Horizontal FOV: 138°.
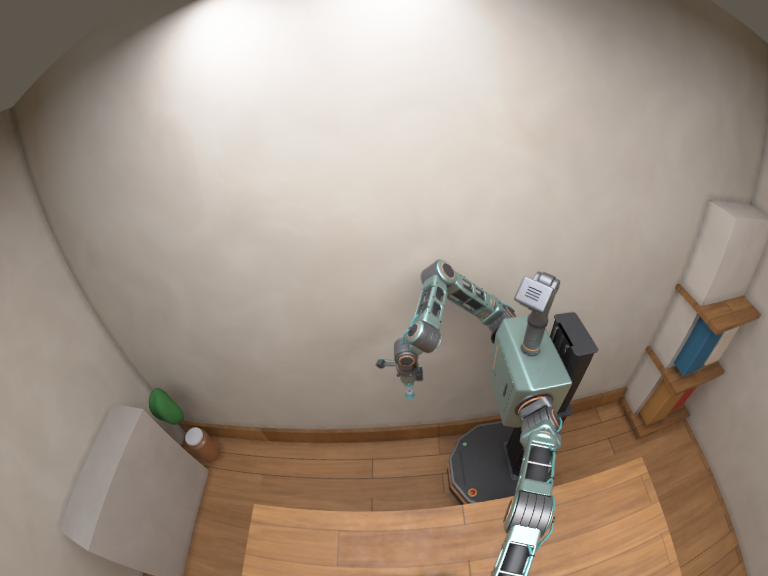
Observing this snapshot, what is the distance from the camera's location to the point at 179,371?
164.4cm

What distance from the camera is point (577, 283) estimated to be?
50.06 inches

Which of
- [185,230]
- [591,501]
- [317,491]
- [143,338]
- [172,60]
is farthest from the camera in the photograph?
[317,491]

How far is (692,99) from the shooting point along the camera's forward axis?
28.29 inches

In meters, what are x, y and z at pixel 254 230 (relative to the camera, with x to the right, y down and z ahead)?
(-0.488, -0.217, 1.124)

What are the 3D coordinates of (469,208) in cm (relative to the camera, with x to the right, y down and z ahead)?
(30.3, -28.2, 108.2)

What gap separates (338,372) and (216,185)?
1.06 meters

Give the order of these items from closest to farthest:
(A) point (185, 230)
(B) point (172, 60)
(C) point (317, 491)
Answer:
(B) point (172, 60) → (A) point (185, 230) → (C) point (317, 491)

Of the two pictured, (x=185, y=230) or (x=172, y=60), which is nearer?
(x=172, y=60)

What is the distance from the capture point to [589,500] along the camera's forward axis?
830 millimetres

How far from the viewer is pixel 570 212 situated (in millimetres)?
1075

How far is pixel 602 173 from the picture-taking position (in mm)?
972

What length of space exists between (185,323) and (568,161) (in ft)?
6.06

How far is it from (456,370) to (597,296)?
814 mm

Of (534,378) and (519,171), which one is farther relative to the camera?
(519,171)

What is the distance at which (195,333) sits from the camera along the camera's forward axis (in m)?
1.45

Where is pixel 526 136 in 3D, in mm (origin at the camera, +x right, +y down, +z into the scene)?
(479, -510, 919)

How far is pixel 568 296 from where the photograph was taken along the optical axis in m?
1.31

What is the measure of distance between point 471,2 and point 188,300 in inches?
64.56

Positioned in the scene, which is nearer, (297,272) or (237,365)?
(297,272)

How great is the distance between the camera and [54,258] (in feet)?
3.55

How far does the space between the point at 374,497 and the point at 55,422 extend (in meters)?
1.92

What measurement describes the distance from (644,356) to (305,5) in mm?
2559
